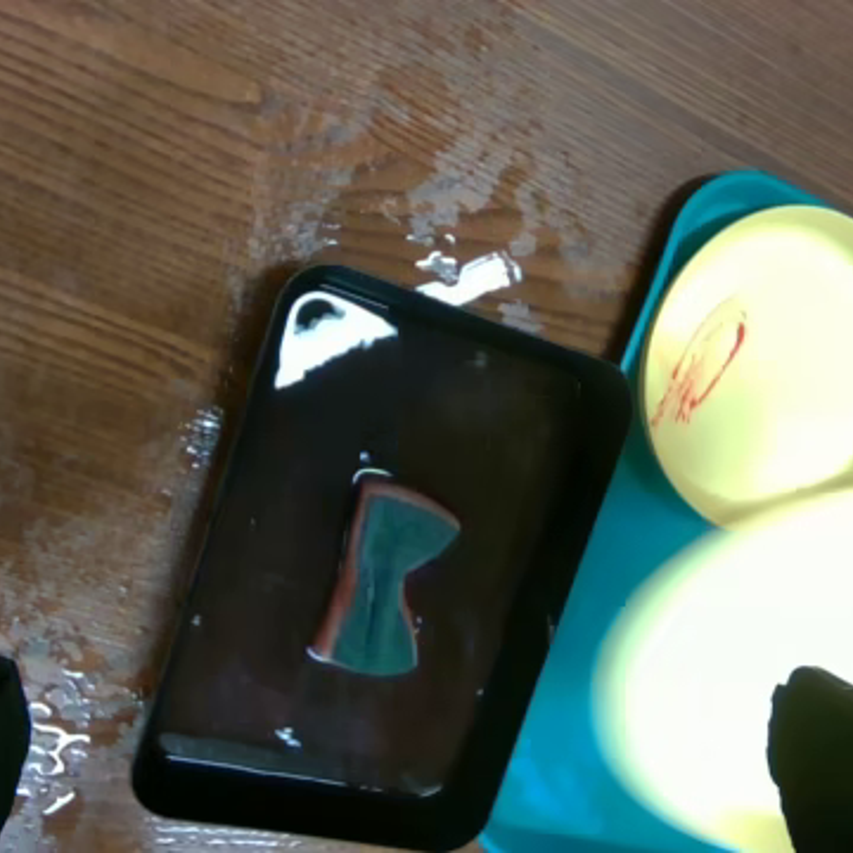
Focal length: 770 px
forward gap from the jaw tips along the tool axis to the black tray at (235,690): 225 millimeters
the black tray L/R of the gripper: left
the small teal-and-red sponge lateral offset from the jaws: left 8 millimeters
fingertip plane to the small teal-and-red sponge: 261 millimeters
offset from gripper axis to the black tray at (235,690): left 85 millimeters / down 223 millimeters
